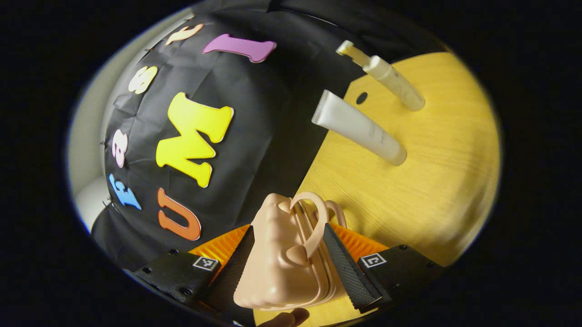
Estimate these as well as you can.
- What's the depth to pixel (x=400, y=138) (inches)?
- 8.3 inches.
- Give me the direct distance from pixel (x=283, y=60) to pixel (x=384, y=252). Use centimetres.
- 60.6 centimetres.
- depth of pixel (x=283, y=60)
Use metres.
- 0.394 metres.
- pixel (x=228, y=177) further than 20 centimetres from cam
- Yes.
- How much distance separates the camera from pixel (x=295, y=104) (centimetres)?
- 44.7 centimetres.
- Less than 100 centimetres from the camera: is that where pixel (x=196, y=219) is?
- Yes.
